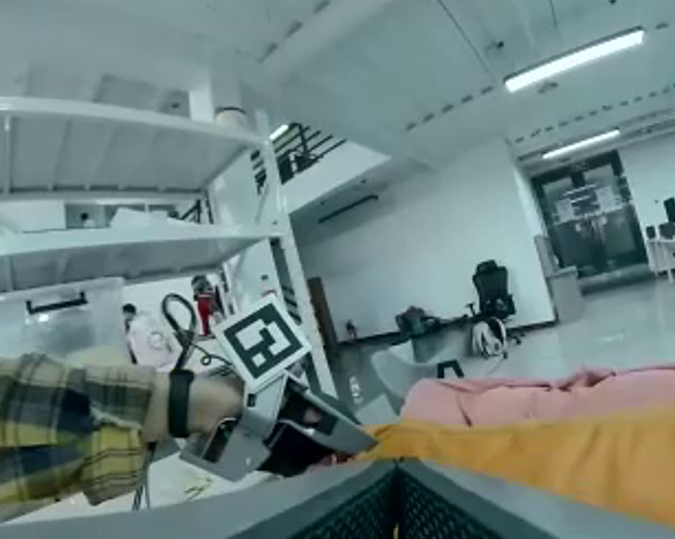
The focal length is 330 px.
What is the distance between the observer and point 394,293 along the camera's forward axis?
5.207m

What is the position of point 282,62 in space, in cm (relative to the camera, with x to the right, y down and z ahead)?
(-42.1, -144.3, 218.0)

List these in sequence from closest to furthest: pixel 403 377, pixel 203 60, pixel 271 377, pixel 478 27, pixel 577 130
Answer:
pixel 271 377, pixel 403 377, pixel 203 60, pixel 478 27, pixel 577 130

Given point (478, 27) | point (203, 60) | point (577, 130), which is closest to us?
point (203, 60)

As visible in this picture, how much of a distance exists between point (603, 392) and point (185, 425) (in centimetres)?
53.0

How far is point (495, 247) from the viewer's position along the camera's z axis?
4.297 m

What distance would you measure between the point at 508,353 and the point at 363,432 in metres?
3.810

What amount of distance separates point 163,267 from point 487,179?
424.5 centimetres

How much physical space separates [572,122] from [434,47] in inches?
127.01

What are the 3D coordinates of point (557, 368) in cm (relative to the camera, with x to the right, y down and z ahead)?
(198.9, 90.0, 253.1)

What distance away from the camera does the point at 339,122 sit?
303.8 centimetres

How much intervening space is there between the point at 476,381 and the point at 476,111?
384.7cm

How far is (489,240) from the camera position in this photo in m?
4.348

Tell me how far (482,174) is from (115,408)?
4.907 m

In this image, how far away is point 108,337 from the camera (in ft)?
3.020

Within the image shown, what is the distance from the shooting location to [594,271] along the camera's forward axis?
14.450ft

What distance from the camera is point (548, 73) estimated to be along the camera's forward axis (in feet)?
7.124

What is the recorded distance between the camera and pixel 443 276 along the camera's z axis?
15.584 feet

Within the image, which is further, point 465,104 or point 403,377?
point 465,104

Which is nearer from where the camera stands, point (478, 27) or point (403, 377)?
point (403, 377)

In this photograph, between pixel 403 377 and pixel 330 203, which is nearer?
pixel 403 377

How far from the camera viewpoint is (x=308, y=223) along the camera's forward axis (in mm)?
5989

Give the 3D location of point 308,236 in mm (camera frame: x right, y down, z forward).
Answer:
(-520, -592, 6042)
